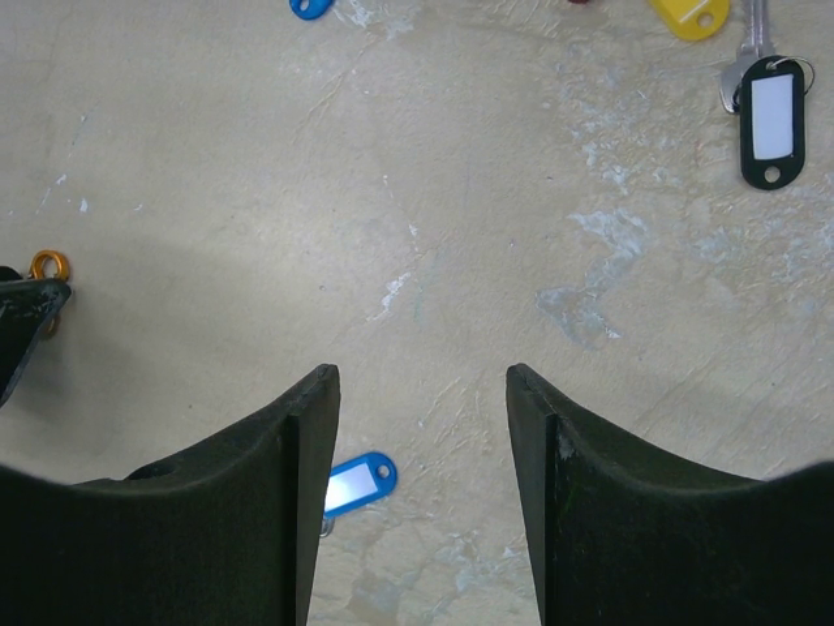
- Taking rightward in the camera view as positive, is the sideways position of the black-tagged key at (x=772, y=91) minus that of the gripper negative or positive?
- positive
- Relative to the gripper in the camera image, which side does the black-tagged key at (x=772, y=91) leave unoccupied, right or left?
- left
